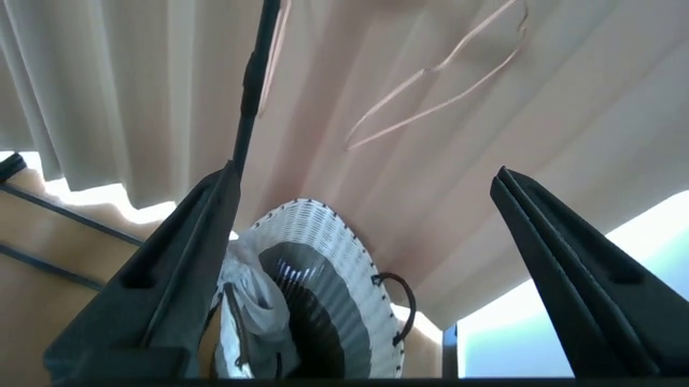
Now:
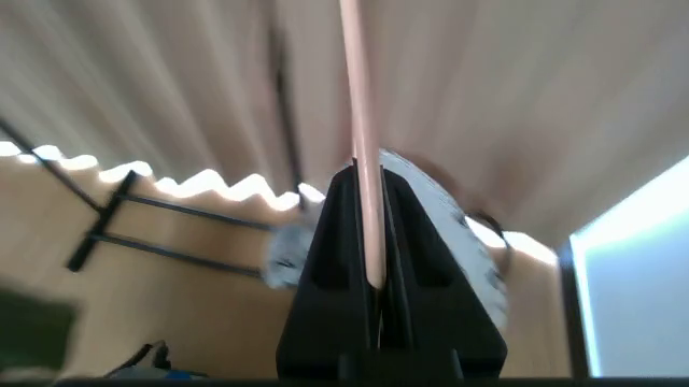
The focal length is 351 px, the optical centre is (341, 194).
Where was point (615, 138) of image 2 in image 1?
[503, 236]
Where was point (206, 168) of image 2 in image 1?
[116, 182]
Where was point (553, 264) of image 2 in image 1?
[438, 343]
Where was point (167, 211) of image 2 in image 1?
[50, 213]
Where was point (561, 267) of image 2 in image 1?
[444, 347]
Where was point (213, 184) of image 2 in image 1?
[117, 200]
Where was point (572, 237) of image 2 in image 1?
[458, 322]
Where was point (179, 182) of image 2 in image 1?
[75, 188]
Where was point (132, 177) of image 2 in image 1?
[18, 166]
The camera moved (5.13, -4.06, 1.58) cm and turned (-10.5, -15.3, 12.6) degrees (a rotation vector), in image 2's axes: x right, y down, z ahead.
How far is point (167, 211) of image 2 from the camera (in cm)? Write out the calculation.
In image 1: (50, 213)
Lens distortion: small
With the camera's turn undone = (50, 213) rotated by (10.5, 15.3, -12.6) degrees = (185, 195)
Shift in x = 185 - 167 = 18 px
Pixels from centre = 185 - 341 = -156 px
Depth = (focal length * move right - pixels from centre * move ahead) / shift = (351 * 5.13 - (-156) * 1.58) / 18 = (1800.63 - (-246.48)) / 18 = 2047.11 / 18 = 113.7 cm
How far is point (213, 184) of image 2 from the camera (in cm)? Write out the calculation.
In image 1: (117, 200)
Lens distortion: small
With the camera's turn undone = (117, 200) rotated by (10.5, 15.3, -12.6) degrees = (230, 172)
Shift in x = 230 - 213 = 17 px
Pixels from centre = 230 - 341 = -111 px
Depth = (focal length * move right - pixels from centre * move ahead) / shift = (351 * 5.13 - (-111) * 1.58) / 17 = (1800.63 - (-175.38)) / 17 = 1976.01 / 17 = 116.2 cm
